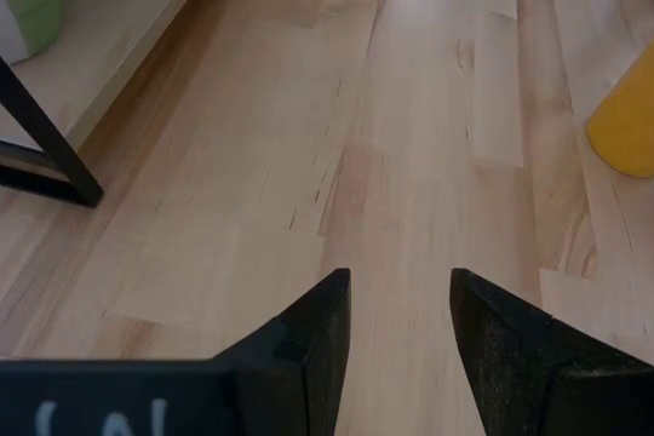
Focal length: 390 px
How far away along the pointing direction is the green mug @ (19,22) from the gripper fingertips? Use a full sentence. The remaining forward travel before the fingers are even with the green mug @ (19,22) is 9.8 centimetres.
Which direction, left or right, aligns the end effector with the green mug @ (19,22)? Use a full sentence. Aligning the TCP with the green mug @ (19,22) requires a shift to the left.
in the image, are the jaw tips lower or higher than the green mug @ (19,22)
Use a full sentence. In the image, the jaw tips appear lower than the green mug @ (19,22).
